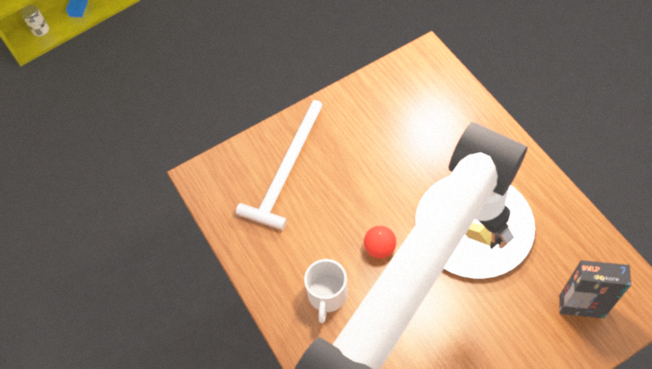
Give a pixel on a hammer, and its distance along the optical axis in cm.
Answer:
(281, 176), 161.4 cm

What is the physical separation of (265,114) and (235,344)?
0.880 meters

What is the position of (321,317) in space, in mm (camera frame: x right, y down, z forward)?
(-8, 260, 1413)

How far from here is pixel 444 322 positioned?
1.453m

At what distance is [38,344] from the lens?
2325 mm

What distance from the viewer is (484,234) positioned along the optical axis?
1186 mm

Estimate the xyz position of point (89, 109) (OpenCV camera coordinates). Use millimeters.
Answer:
(-904, -287, 2775)

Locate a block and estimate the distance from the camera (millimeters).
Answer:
(479, 234), 1186 millimeters

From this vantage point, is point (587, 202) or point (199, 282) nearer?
point (587, 202)

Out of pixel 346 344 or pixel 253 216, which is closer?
pixel 346 344

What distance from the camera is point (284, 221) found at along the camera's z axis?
5.112 feet

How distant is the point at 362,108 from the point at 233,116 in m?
1.090

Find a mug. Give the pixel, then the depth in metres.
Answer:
(326,285), 1.503 metres

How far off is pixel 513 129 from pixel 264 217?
60.7 cm

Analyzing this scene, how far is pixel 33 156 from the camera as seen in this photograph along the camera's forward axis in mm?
2684

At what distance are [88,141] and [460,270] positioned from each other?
171.4 centimetres

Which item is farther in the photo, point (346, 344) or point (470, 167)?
point (470, 167)

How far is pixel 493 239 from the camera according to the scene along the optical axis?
44.76 inches

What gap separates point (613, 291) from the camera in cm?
131.7

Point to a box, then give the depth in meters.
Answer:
(594, 288), 1.316 meters

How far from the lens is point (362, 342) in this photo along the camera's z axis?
2.400ft
